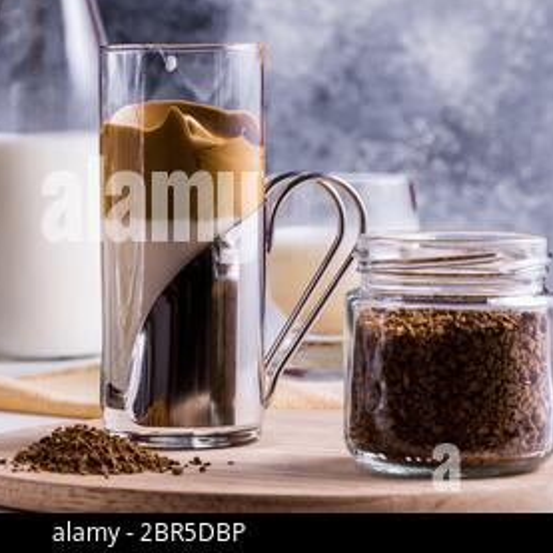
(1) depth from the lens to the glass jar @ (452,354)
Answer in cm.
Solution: 89.0 cm
